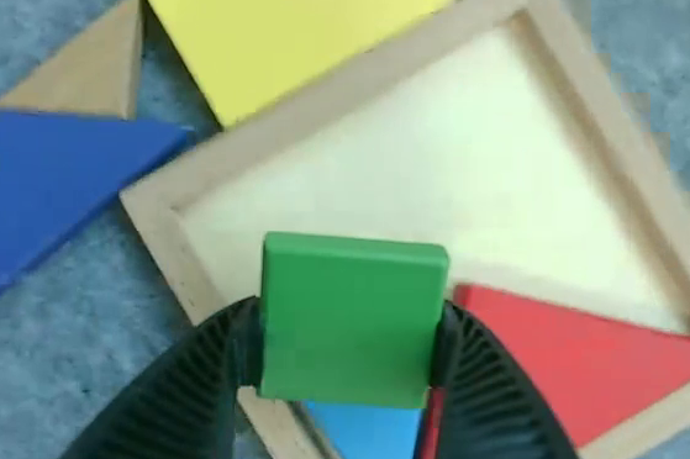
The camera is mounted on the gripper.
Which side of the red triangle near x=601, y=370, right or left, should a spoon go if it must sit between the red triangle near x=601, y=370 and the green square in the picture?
left
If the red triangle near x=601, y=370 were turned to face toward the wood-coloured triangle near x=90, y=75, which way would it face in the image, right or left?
left
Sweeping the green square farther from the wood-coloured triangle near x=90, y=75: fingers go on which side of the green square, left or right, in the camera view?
left
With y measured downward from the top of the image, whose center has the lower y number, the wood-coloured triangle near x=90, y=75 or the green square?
the wood-coloured triangle
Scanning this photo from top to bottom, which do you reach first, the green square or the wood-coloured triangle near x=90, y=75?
the wood-coloured triangle
